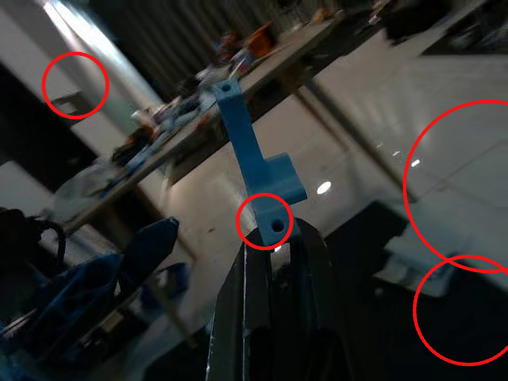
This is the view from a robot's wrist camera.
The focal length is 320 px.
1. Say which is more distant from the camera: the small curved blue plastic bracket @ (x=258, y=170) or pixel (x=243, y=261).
The small curved blue plastic bracket @ (x=258, y=170).
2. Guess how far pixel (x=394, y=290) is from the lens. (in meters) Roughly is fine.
0.92 metres.
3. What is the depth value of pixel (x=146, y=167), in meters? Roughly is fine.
1.13 metres.
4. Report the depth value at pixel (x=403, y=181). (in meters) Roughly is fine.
1.13 metres.
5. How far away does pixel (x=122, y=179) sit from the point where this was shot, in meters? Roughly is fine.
1.18 metres.
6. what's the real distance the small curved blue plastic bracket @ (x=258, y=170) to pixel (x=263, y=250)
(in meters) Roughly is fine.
0.04 metres.
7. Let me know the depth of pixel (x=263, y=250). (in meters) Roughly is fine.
0.09 metres.
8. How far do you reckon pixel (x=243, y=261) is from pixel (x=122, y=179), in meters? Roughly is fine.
1.19 metres.
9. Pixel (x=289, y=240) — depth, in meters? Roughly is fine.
0.09 metres.
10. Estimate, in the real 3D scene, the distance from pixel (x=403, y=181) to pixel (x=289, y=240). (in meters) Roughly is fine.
1.16 metres.
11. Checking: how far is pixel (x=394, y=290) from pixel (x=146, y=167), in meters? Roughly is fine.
0.88 metres.
